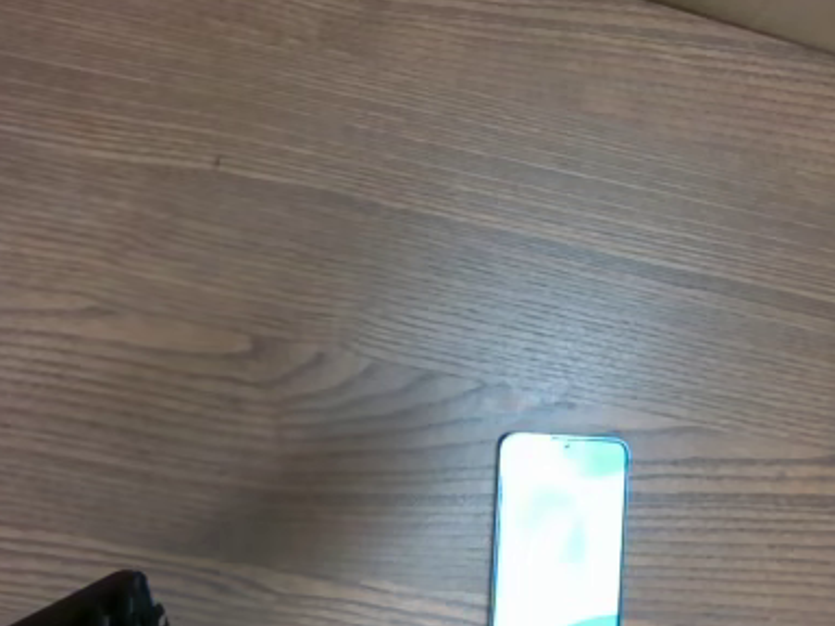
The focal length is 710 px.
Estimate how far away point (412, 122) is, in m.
0.409
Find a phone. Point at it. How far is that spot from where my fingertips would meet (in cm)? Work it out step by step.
Where the fingertips would meet: at (493, 614), depth ≈ 9.5 cm
Phone: at (564, 472), depth ≈ 40.4 cm
Ahead = object depth − fingertip depth = 40.4 − 9.5 = 30.9 cm
Right of the fingertips ≈ 3.7 cm
Down from the fingertips ≈ 2.8 cm
Total distance = √(ahead² + right² + down²) = √(30.9² + 3.7² + 2.8²) = 31.2 cm
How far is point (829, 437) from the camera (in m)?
0.441
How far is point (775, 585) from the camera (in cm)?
43.0
